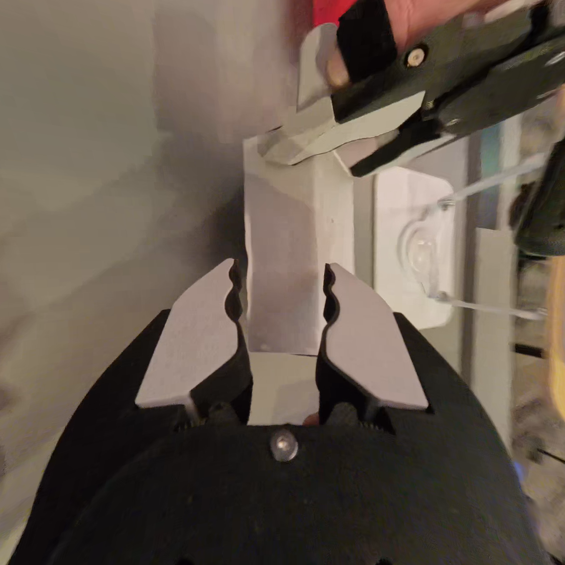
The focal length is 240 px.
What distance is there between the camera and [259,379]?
244mm

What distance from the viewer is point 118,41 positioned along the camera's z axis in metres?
0.187

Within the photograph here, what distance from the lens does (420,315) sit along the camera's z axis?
350 millimetres

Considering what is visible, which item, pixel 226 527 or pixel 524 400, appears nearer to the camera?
pixel 226 527

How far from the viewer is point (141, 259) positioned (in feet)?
0.644

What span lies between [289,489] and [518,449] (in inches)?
127.27

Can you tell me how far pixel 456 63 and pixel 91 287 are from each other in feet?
0.821

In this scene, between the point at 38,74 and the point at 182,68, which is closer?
the point at 38,74

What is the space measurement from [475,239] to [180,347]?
51.3 centimetres

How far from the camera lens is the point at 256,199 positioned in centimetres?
16.4

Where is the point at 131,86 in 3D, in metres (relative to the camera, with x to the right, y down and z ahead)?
(-0.122, -0.158, 0.191)

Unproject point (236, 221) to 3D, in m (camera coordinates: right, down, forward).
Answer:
(-0.045, -0.060, 0.231)

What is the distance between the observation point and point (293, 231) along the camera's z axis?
0.508ft

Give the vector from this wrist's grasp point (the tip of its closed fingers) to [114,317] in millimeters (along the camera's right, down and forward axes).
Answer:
(-134, 38, 45)

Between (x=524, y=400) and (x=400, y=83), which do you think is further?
(x=524, y=400)

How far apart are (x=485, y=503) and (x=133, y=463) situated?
0.068 metres

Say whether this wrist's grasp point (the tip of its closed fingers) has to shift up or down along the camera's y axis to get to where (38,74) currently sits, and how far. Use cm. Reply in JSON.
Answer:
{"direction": "up", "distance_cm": 13.6}

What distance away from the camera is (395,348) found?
3.00 inches

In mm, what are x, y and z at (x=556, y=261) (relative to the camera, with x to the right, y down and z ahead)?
(220, -17, 191)

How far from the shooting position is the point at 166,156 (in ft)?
0.666

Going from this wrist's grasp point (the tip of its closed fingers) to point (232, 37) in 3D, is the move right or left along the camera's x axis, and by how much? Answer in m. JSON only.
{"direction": "left", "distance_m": 0.048}

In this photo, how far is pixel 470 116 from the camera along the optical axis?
0.133m

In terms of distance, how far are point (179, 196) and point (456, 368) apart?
1.588 ft

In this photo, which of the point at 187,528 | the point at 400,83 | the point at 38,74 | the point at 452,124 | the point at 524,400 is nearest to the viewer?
the point at 187,528

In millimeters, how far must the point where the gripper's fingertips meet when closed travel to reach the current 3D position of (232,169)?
139

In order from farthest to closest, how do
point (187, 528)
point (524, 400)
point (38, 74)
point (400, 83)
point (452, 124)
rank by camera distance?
1. point (524, 400)
2. point (38, 74)
3. point (452, 124)
4. point (400, 83)
5. point (187, 528)

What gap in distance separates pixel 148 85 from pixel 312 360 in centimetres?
30.2
